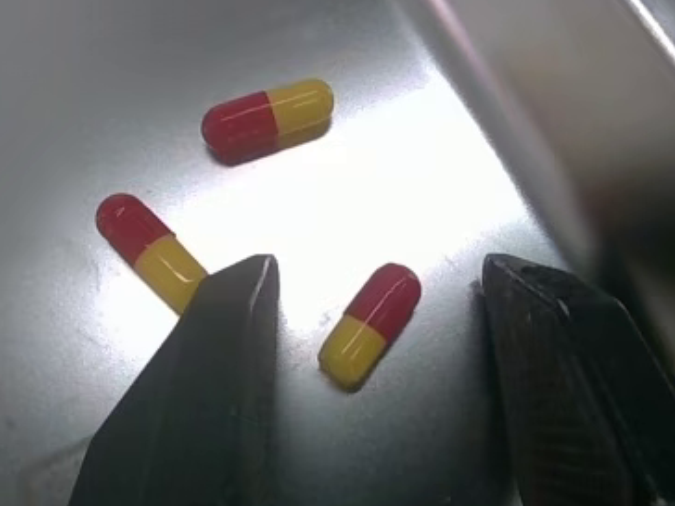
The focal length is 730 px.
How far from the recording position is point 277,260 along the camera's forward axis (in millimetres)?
107

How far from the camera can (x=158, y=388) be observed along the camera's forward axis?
0.072 metres

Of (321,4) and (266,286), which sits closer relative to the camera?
(266,286)

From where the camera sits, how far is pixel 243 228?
111 millimetres

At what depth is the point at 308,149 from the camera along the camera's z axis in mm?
114

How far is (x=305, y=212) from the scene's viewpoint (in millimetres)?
112

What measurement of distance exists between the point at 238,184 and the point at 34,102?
36 millimetres

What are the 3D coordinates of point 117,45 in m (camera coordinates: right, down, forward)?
(-0.036, -0.034, 0.118)

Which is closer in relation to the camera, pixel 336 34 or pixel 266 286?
pixel 266 286

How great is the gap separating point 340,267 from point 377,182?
0.015m

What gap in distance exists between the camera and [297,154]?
0.114 m

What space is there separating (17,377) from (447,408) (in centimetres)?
6.1

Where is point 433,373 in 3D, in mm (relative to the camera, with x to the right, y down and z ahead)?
(14, 17, 105)

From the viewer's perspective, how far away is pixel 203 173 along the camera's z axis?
0.113m

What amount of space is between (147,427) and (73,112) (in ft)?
0.216

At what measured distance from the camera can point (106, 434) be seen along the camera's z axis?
0.067m

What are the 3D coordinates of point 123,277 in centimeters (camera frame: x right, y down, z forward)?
(-3.2, 0.4, 10.8)

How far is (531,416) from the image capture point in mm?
82

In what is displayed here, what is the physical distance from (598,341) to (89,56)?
3.55 inches

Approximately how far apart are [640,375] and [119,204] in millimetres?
73
